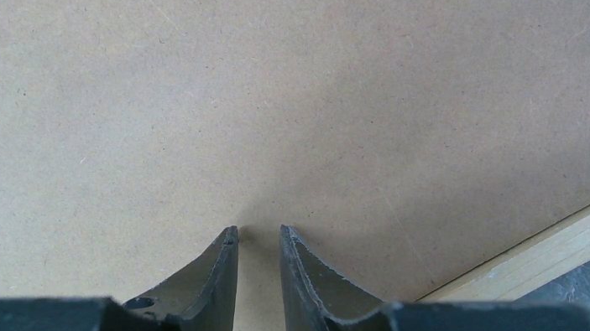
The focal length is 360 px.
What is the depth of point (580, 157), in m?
0.139
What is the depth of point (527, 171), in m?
0.141
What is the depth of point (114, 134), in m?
0.160
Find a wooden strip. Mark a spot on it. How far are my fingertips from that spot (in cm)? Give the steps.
Where the fingertips would meet: at (258, 234), depth ≈ 14.9 cm
Wooden strip: at (570, 243), depth ≈ 13.9 cm
Forward = object depth - fingertip depth = 13.9 - 14.9 = -1.0 cm
Right of the fingertips ≈ 12.1 cm
Down from the fingertips ≈ 0.3 cm
Total distance = sqrt(forward^2 + right^2 + down^2) = sqrt((-1.0)^2 + 12.1^2 + 0.3^2) = 12.1 cm
